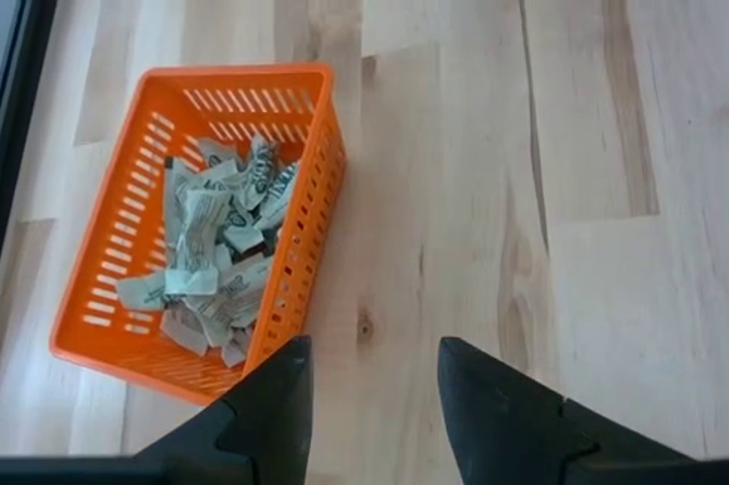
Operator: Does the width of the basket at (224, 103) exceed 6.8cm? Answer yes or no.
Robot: yes
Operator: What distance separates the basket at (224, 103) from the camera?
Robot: The basket at (224, 103) has a depth from the camera of 252mm.
